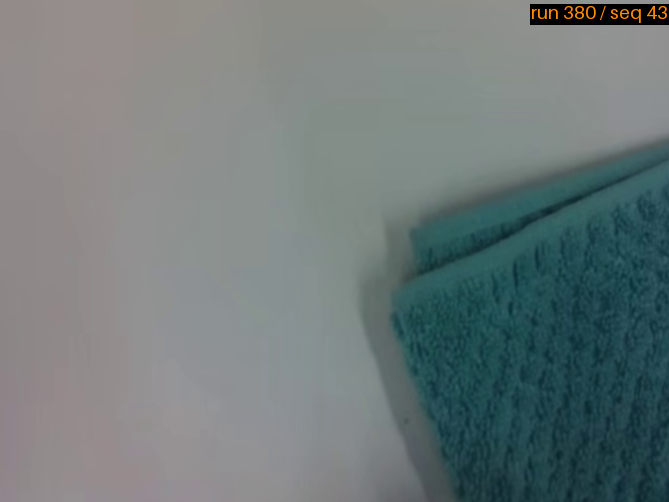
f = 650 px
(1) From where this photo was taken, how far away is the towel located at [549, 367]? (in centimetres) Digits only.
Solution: 16.3
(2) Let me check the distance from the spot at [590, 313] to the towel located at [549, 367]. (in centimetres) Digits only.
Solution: 1.7
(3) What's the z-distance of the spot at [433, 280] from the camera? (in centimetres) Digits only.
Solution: 16.2
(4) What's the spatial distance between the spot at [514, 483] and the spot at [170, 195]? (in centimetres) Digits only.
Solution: 11.5
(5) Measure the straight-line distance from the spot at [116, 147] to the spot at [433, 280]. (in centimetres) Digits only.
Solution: 9.1
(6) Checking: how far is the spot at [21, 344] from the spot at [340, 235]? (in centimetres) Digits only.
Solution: 9.0
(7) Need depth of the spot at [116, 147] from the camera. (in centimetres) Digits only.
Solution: 17.5
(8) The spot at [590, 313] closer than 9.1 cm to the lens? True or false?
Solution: False.
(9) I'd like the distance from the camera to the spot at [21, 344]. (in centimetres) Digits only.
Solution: 17.6
